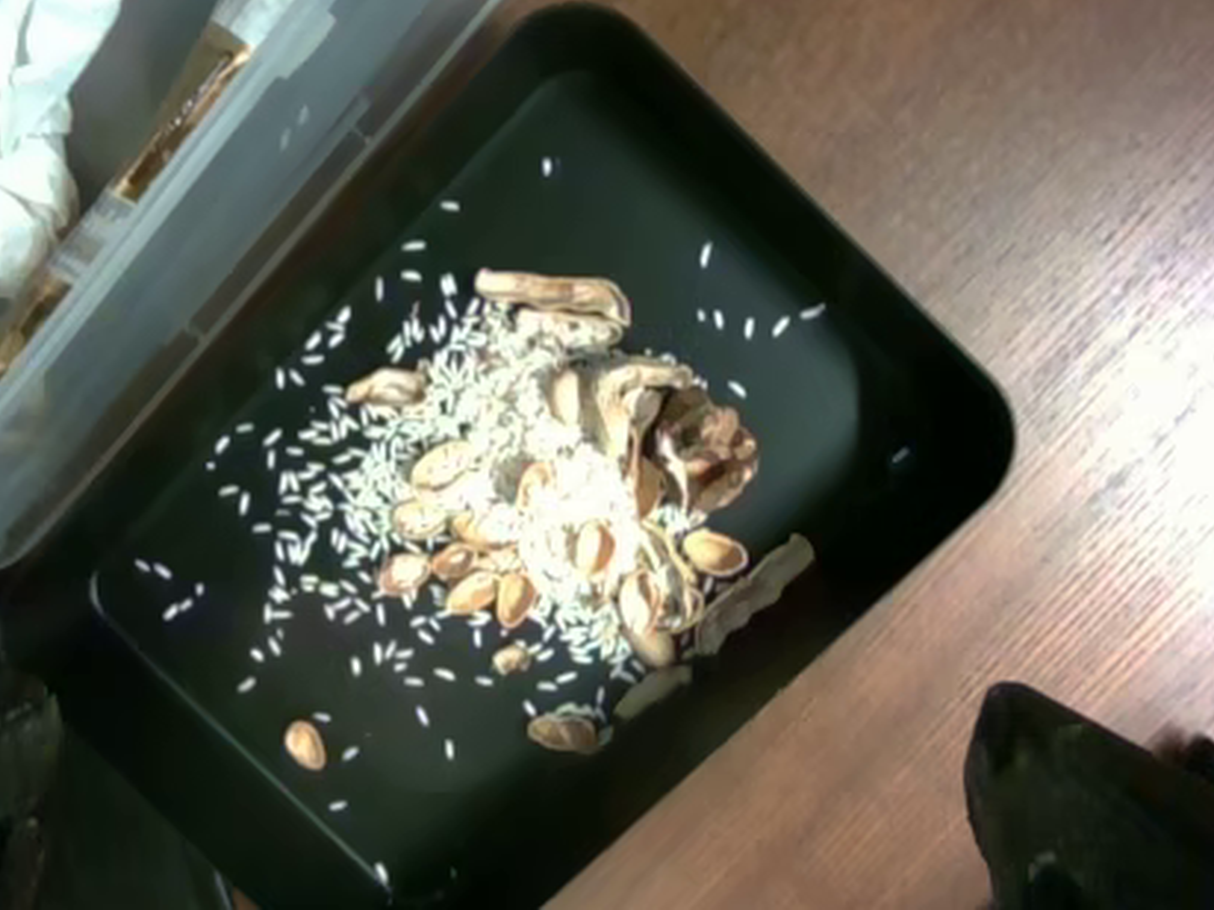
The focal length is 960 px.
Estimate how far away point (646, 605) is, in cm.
31.2
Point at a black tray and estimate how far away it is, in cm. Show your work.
Location: (596, 172)
Endpoints: (181, 822), (811, 203)
Size in the image = sqrt((811 - 181)^2 + (822 - 203)^2) = 883 px
Physical size ≈ 29.1 cm
Distance from the camera = focal length * physical size / size in the image = 960 * 29.1 / 883 = 31.6 cm
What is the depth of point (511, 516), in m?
0.312
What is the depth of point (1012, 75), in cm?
29.0
